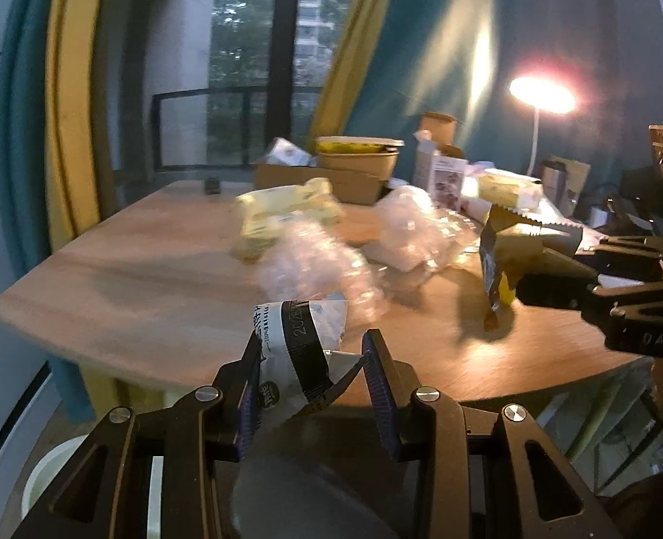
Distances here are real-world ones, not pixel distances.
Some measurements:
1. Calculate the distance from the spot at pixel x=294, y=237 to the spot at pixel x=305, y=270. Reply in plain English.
Best guess: 30 mm.
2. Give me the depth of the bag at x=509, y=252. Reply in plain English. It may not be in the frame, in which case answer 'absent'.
149 mm.
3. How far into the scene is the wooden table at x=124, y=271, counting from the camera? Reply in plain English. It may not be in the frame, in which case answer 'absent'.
Somewhere near 288 mm.
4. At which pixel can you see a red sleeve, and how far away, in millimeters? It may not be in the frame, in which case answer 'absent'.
absent
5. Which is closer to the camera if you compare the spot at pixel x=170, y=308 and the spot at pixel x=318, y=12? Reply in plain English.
It's the spot at pixel x=170, y=308.
